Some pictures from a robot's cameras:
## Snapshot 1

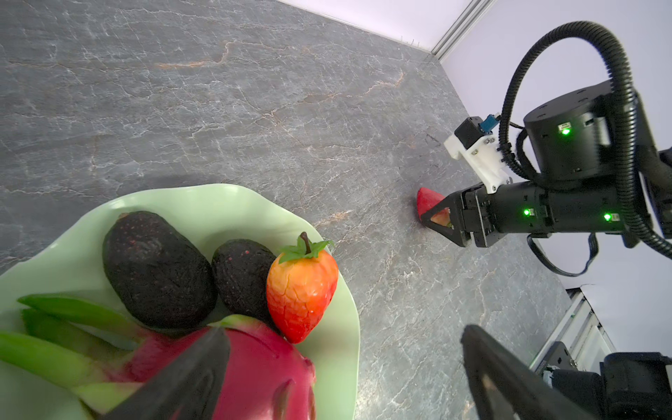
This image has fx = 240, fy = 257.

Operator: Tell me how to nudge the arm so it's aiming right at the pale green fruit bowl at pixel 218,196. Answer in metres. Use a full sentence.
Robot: You point straight at the pale green fruit bowl at pixel 218,196 after moving 0.099 meters to the left and 0.006 meters up.
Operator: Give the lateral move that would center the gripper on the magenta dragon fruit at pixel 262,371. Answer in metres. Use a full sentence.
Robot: With respect to the gripper tips, the lateral displacement of the magenta dragon fruit at pixel 262,371 is 0.046 meters to the left.
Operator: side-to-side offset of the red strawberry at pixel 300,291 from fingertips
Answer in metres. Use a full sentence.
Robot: Laterally, the red strawberry at pixel 300,291 lies away from the gripper tips by 0.025 meters to the left.
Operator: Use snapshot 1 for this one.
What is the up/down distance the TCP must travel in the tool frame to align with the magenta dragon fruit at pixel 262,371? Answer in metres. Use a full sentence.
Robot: Measured in the wrist cam image, the magenta dragon fruit at pixel 262,371's vertical distance from the end effector's aim line is 0.058 meters down.
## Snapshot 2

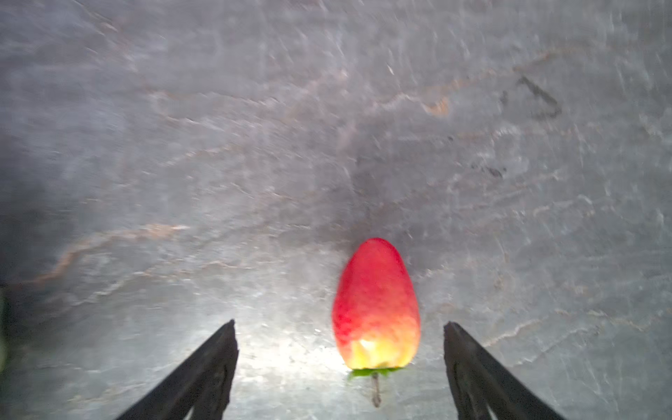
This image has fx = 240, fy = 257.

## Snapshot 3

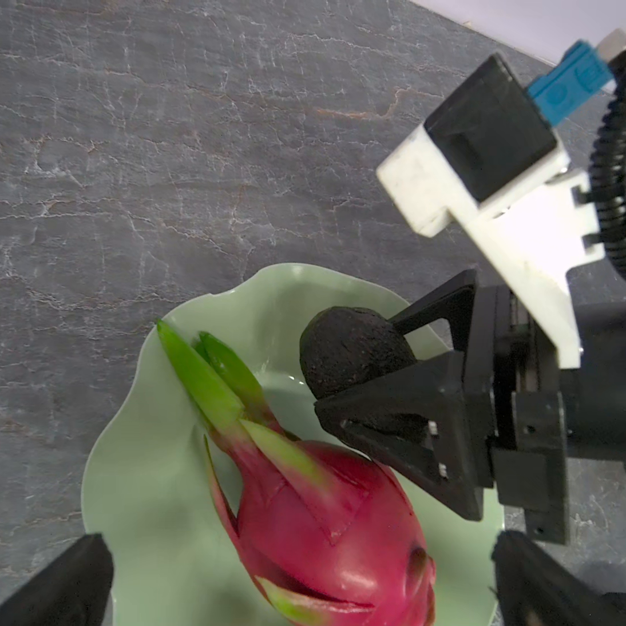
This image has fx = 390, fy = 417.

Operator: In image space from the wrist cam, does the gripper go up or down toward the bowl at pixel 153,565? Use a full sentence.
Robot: From the wrist cam's viewpoint, getting the tool on the bowl at pixel 153,565 means going down.
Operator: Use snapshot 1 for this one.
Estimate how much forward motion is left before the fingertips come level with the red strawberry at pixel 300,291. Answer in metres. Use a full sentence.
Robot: The along-axis distance from the fingertips to the red strawberry at pixel 300,291 works out to 0.058 meters.
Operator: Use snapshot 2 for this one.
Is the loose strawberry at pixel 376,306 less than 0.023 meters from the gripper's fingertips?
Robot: No.
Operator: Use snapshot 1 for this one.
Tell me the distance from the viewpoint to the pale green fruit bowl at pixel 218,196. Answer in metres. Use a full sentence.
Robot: The photo places the pale green fruit bowl at pixel 218,196 at a depth of 0.197 meters.
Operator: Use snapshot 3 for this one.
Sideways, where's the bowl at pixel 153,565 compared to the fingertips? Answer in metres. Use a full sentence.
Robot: In the left-right direction, the bowl at pixel 153,565 is displaced from the claw by 0.062 meters to the left.
